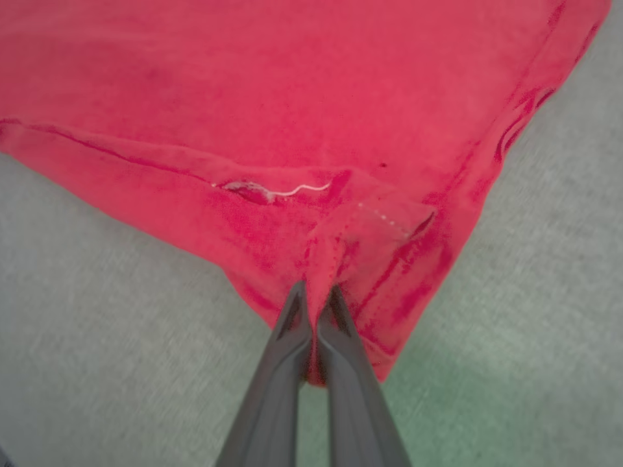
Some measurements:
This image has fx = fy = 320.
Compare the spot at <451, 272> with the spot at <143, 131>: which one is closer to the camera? The spot at <451, 272>.
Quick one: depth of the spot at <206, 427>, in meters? 0.126 m.
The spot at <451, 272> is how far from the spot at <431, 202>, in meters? 0.029 m.
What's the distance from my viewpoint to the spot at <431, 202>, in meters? 0.129 m.
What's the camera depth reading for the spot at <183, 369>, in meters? 0.131 m.
